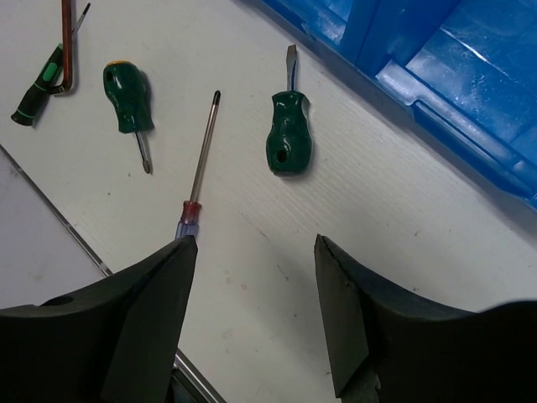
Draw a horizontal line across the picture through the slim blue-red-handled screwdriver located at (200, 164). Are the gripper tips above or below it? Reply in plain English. In the picture, the gripper tips are below the slim blue-red-handled screwdriver located at (200, 164).
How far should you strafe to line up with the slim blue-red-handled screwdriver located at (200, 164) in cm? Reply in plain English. Just about 5 centimeters to the left.
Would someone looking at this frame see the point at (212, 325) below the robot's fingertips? Yes.
